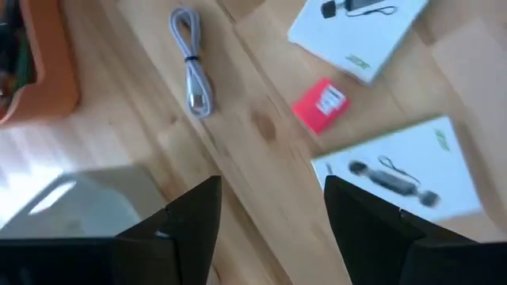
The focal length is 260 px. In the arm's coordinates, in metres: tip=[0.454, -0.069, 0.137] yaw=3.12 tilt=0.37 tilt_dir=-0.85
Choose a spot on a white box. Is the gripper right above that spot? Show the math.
White box: pixel (352, 39)
Spot straight below the gripper: (304, 152)
Offset right in the image ≈ 0.042 m
Offset up in the image ≈ 0.099 m
Image right, in the arm's axes = (cos(yaw), sin(yaw)) = (cos(3.12), sin(3.12)) = (-1.000, 0.022)
Image up, in the arm's axes = (-sin(yaw), cos(yaw)) = (-0.022, -1.000)
Move = offset right × image right + offset up × image up = 0.042 × (-1.000, 0.022) + 0.099 × (-0.022, -1.000) = (-0.044, -0.098) m
Target = tip + move = (0.454, -0.069) + (-0.044, -0.098) = (0.410, -0.167) m
Distance to move = √((-0.044)² + (-0.098)²) = 0.107 m
Lined up (within 0.02 m)? 0.107 ≥ 0.02, so no
